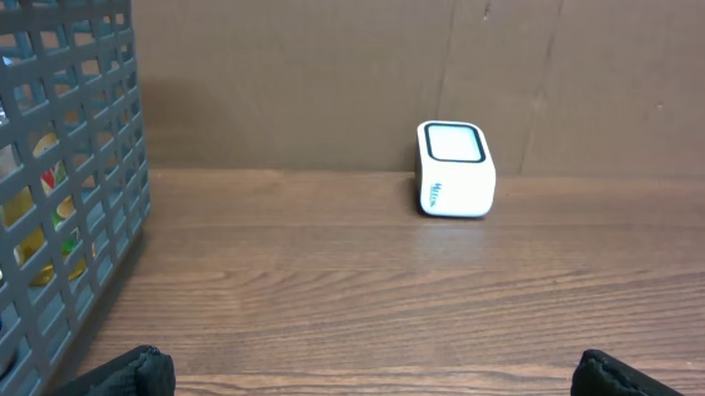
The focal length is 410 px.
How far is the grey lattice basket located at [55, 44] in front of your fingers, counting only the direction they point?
Approximately 0.191 m.
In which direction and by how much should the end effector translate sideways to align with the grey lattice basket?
Something like 0.183 m left.
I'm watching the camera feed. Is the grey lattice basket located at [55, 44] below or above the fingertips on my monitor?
The grey lattice basket located at [55, 44] appears above the fingertips in the frame.
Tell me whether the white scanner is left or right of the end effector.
Going by the photo, right.
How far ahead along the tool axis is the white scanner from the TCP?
Around 0.416 m forward.
